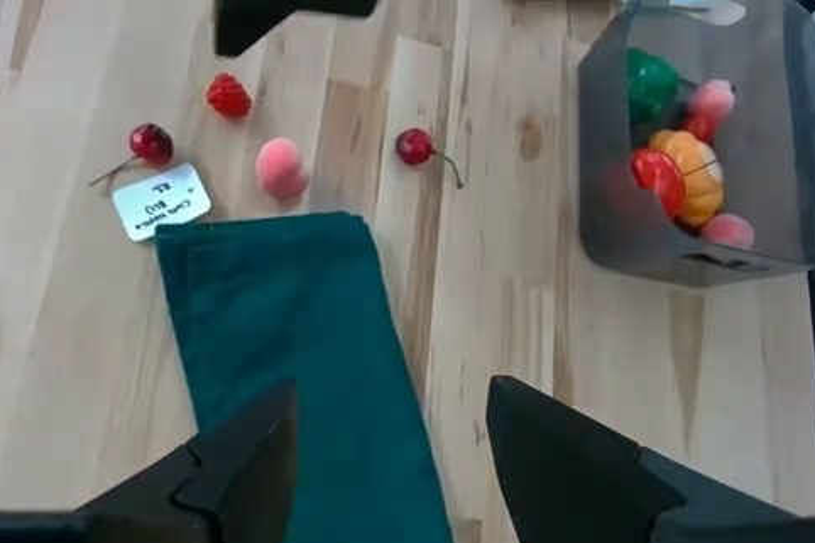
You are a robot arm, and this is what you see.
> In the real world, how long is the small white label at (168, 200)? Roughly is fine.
Looks like 2 inches.
